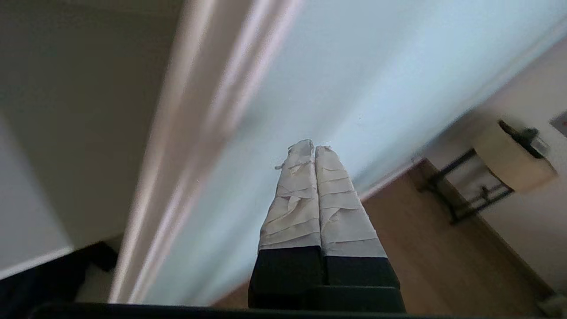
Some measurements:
What's the depth of pixel (78, 154) in this frame? Reply in plain English.
Answer:
Roughly 41.9cm.
How far is pixel (26, 23) to pixel (5, 132)? Reply in plain English.
Answer:
Estimated: 30.0cm.
For pixel (5, 132) and pixel (26, 23), whose distance to the camera is larger? Reply in plain English.
Answer:
pixel (26, 23)
